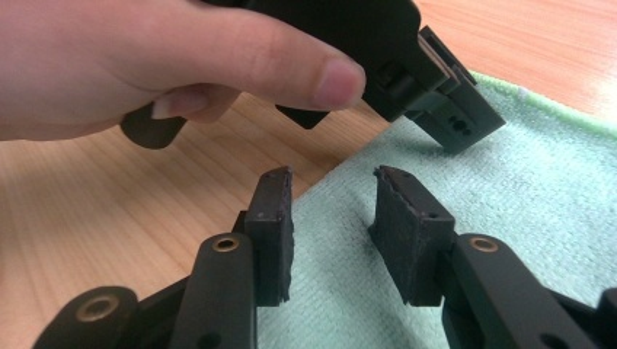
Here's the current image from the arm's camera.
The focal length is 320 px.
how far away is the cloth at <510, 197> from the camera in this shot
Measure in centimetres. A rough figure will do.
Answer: 11 cm or so.
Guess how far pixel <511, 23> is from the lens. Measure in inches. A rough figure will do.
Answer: Its depth is about 8 in.
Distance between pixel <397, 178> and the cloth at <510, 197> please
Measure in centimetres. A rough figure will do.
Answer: It's about 5 cm.
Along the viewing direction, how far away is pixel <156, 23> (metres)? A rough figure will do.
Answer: The depth is 0.08 m.
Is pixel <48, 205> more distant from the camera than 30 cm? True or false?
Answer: false
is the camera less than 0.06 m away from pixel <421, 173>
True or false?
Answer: false
